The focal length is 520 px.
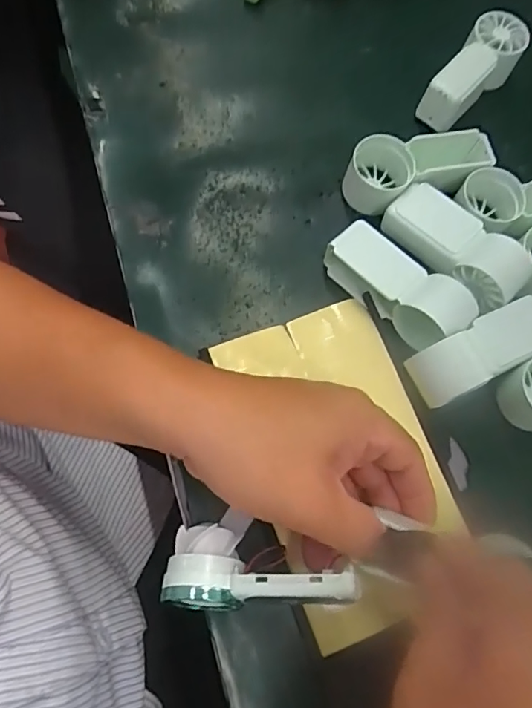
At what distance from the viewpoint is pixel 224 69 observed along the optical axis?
0.377 m

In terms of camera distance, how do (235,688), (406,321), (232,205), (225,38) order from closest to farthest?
1. (235,688)
2. (406,321)
3. (232,205)
4. (225,38)

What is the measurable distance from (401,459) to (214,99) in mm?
277

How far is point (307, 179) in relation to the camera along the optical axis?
353 millimetres

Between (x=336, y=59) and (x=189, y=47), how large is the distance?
112 millimetres

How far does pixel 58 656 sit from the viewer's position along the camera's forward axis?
0.817ft

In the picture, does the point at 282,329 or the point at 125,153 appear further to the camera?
the point at 125,153

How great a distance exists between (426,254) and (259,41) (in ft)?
0.698

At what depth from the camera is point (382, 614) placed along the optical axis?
0.877ft

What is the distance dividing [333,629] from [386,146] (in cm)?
28.8

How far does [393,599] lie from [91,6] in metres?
0.464

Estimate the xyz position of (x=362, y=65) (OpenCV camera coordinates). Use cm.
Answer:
(7.5, -22.6, 40.5)

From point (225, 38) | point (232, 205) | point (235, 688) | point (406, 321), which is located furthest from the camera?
point (225, 38)

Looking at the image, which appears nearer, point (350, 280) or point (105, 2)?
point (350, 280)

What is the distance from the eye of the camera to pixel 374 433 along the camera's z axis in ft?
0.776

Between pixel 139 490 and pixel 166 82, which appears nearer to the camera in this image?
pixel 166 82

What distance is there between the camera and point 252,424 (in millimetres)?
216

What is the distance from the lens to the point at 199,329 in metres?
0.312

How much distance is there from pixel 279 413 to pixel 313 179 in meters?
0.199

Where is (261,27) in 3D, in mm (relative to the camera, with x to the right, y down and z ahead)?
(-3, -248, 393)

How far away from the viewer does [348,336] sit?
1.055 ft

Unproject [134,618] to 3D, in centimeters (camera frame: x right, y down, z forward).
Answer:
(-8.3, 16.7, 32.5)

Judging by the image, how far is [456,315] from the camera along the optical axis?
0.967ft
